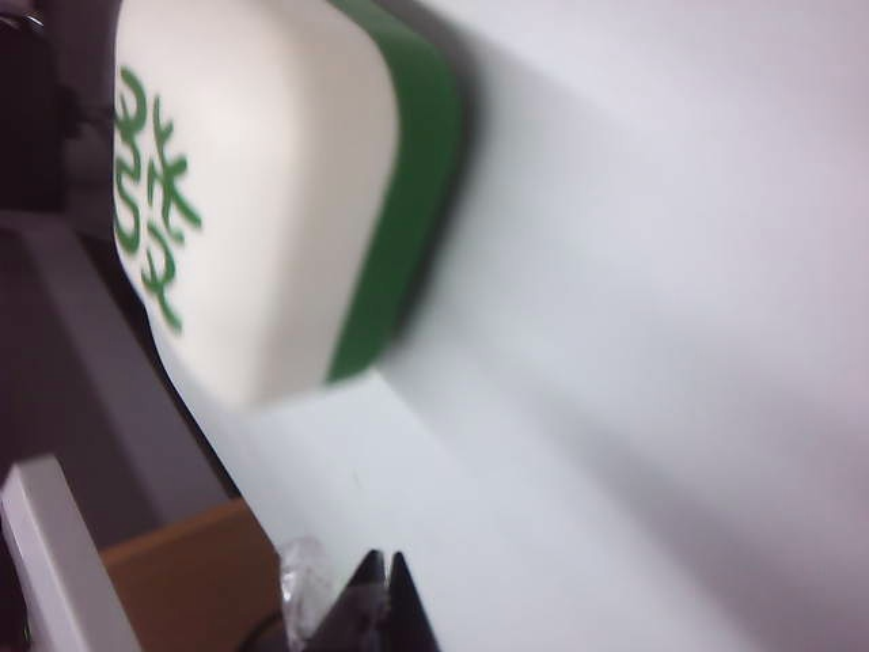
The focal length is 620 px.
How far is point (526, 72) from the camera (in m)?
0.14
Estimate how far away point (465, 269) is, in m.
0.16
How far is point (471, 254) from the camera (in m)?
0.16
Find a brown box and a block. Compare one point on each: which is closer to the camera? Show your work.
Brown box: pixel (189, 586), depth: about 121.5 cm
Block: pixel (272, 175), depth: about 11.9 cm
Compare the depths: 11.9 < 121.5
Answer: block
